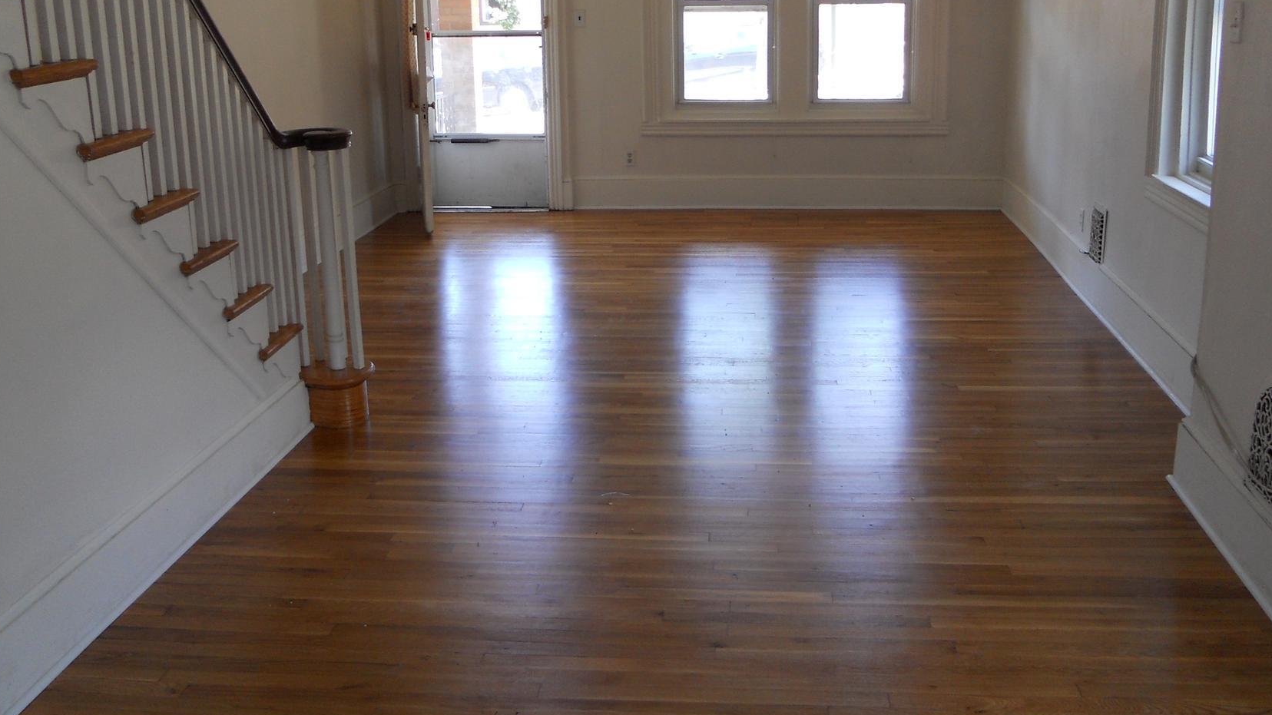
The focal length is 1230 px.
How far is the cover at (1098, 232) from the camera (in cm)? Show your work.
Endpoints: (1099, 208), (1094, 262)
True size ≈ 25.0 cm
Size in the image = √((1099 - 1094)² + (262 - 208)²) = 54 px
Depth = focal length · true size / size in the image = 1230 · 25.0 / 54 = 569.4 cm
